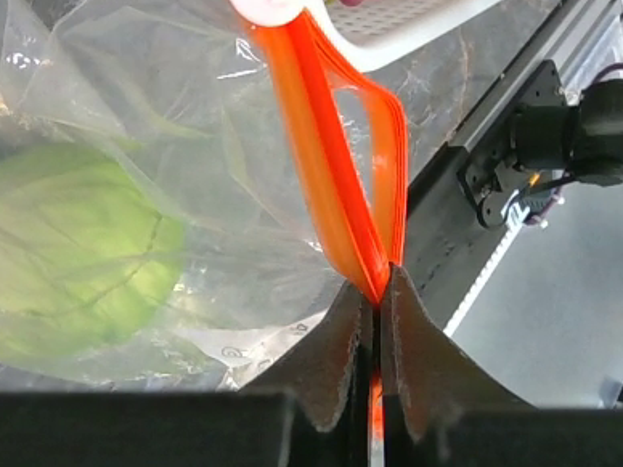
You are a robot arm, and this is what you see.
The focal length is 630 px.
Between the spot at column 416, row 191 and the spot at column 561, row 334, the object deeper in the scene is the spot at column 561, row 334.
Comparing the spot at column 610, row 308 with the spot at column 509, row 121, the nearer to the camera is the spot at column 509, row 121.
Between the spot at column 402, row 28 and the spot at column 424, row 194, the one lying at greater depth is the spot at column 424, row 194.
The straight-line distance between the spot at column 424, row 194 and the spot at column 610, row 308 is 17.3 inches.
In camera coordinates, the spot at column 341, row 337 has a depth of 4.0 inches.
